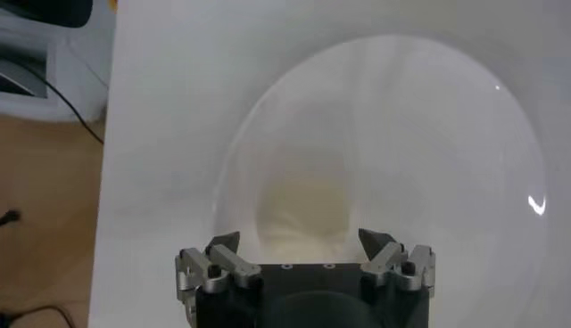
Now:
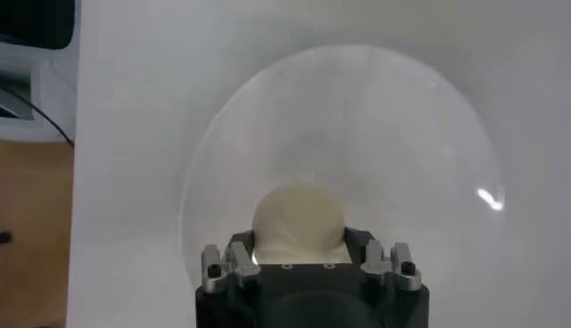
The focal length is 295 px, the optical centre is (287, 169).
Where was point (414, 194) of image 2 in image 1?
[452, 200]
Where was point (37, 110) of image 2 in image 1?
[52, 88]
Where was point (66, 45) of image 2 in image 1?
[84, 24]
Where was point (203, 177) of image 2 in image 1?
[239, 171]
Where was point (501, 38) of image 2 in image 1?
[556, 40]
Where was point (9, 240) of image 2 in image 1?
[17, 218]
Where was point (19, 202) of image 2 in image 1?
[28, 181]
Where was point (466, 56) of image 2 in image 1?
[516, 58]
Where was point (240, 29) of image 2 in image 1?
[284, 15]
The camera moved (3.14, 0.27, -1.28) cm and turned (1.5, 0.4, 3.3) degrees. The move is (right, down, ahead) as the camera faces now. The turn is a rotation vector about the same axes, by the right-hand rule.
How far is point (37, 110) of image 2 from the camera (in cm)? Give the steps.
Same point in image 1: (52, 88)
Lens distortion: small
Corrected for the turn = (52, 88) rotated by (-1.5, -0.4, -3.3) degrees = (46, 109)
Parallax in x = 46 - 37 = 9 px, too small to triangulate
Estimated depth ≈ 68.7 cm
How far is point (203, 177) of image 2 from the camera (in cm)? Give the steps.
Same point in image 1: (239, 171)
Lens distortion: small
Corrected for the turn = (239, 171) rotated by (-1.5, -0.4, -3.3) degrees = (237, 182)
Parallax in x = 237 - 203 = 34 px
Pixels from centre = 237 - 287 = -50 px
Depth = (focal length * move right - pixels from centre * move ahead) / parallax = (295 * 3.14 - (-50) * (-1.28)) / 34 = (926.3 - 64) / 34 = 862.3 / 34 = 25.4 cm
